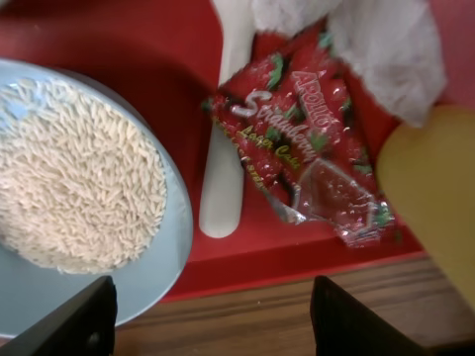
The alignment correction needed for the white spoon seen at 226,157 in the tool frame is 0.2 inches right and 0.5 inches up.
The alignment correction needed for the yellow cup seen at 463,207 in the tool frame is 3.6 inches right and 0.5 inches up.
The alignment correction needed for the red snack wrapper seen at 301,148 in the tool frame is 1.6 inches right and 0.7 inches up.
